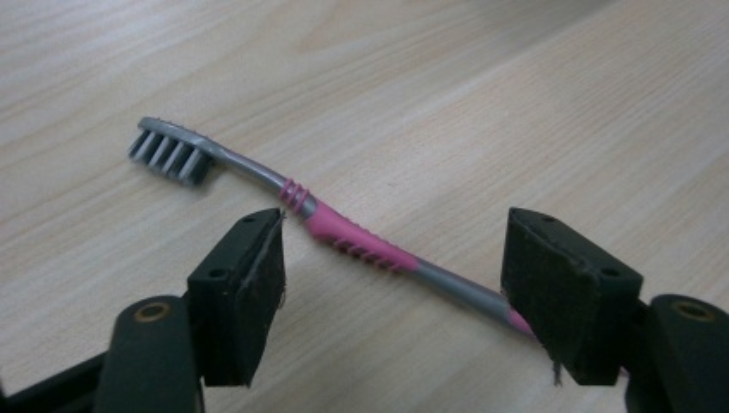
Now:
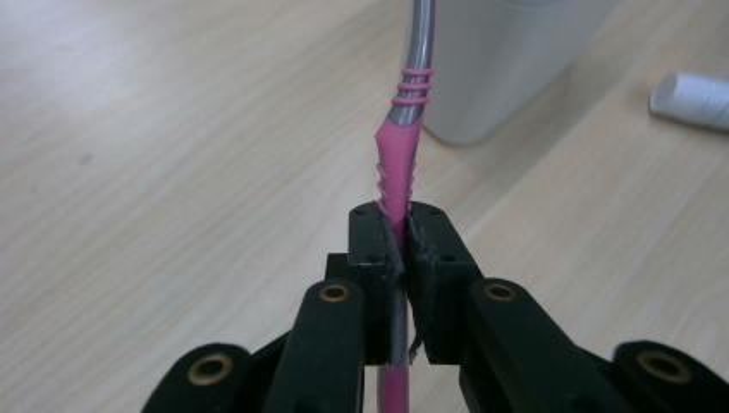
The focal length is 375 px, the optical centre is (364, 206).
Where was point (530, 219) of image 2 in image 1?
[549, 90]
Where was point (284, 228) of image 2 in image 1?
[196, 38]
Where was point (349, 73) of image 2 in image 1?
out of view
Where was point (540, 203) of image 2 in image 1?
[568, 75]
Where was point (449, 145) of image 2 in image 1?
out of view
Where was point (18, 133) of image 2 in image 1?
out of view
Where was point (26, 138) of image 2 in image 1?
out of view
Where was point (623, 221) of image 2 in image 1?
[683, 117]
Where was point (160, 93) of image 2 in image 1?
out of view
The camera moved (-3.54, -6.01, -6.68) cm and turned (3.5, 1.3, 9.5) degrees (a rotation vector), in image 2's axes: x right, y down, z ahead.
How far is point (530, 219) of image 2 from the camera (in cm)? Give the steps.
Match in image 1: (549, 90)
Lens distortion: small
Without the rotation = (549, 90) rotated by (-3.5, -1.3, -9.5) degrees = (516, 88)
Shift in y = 88 - 219 = -131 px
Pixels from centre = 88 - 206 = -118 px
Depth = (focal length * move down - pixels from centre * move ahead) / shift = (375 * (-6.01) - (-118) * (-6.68)) / (-131) = (-2253.75 - 788.24) / (-131) = -3041.99 / (-131) = 23.2 cm
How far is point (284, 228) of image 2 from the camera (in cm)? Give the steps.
Match in image 1: (196, 38)
Lens distortion: small
Without the rotation = (196, 38) rotated by (-3.5, -1.3, -9.5) degrees = (166, 93)
Shift in y = 93 - 228 = -135 px
Pixels from centre = 93 - 206 = -113 px
Depth = (focal length * move down - pixels from centre * move ahead) / shift = (375 * (-6.01) - (-113) * (-6.68)) / (-135) = (-2253.75 - 754.84) / (-135) = -3008.59 / (-135) = 22.3 cm
